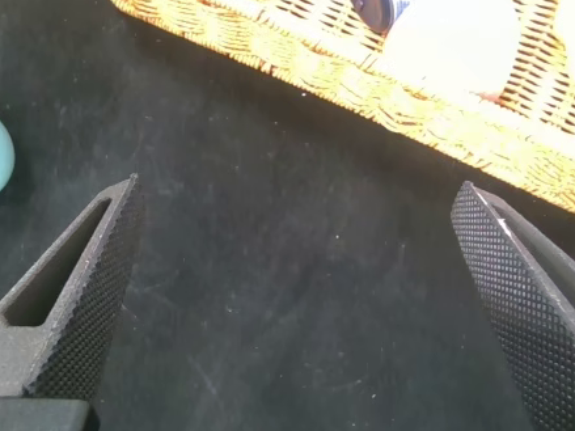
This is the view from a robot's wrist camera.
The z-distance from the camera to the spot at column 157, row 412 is 24 centimeters.
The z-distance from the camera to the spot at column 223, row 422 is 24 centimeters.
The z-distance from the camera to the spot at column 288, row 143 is 26 centimeters.
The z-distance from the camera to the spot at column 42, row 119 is 27 centimeters.
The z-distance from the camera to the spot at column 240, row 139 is 26 centimeters.
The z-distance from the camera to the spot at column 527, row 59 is 26 centimeters.
